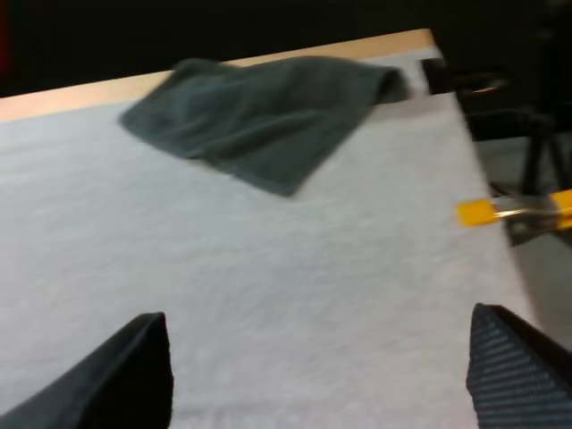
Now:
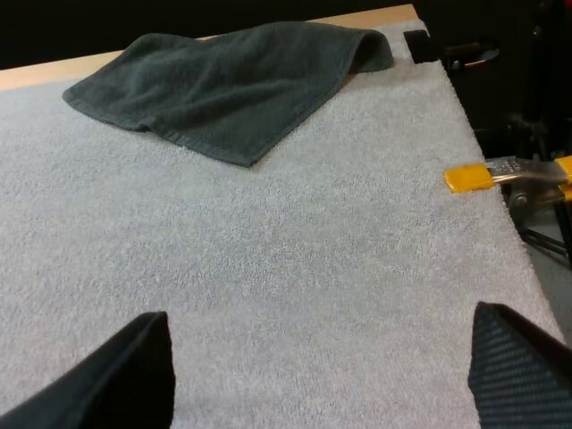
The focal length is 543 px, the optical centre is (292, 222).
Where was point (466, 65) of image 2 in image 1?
[476, 92]
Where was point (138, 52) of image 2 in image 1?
[181, 78]
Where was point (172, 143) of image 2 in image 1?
[220, 172]
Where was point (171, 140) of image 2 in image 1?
[218, 169]
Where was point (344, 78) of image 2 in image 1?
[367, 110]
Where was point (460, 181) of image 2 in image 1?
[470, 216]
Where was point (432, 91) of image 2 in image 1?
[445, 125]
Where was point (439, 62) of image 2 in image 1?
[452, 93]
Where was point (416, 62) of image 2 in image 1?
[431, 92]
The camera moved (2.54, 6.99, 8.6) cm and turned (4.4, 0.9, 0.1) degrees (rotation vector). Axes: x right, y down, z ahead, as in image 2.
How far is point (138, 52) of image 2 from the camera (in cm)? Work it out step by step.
Match in image 1: (181, 78)
Lens distortion: small
Corrected for the turn = (181, 78) rotated by (-4.4, -0.9, -0.1) degrees = (174, 122)
Disparity in y = 122 - 52 = 70 px
Pixels from centre = 122 - 222 = -100 px
Depth = (focal length * move down - pixels from centre * move ahead) / disparity = (543 * 6.99 - (-100) * 8.6) / 70 = (3795.57 - (-860)) / 70 = 4655.57 / 70 = 66.5 cm
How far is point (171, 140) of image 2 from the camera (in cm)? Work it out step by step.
Match in image 1: (218, 169)
Lens distortion: small
Corrected for the turn = (218, 169) rotated by (-4.4, -0.9, -0.1) degrees = (210, 211)
Disparity in y = 211 - 140 = 71 px
Pixels from centre = 211 - 222 = -11 px
Depth = (focal length * move down - pixels from centre * move ahead) / disparity = (543 * 6.99 - (-11) * 8.6) / 71 = (3795.57 - (-94.6)) / 71 = 3890.17 / 71 = 54.8 cm
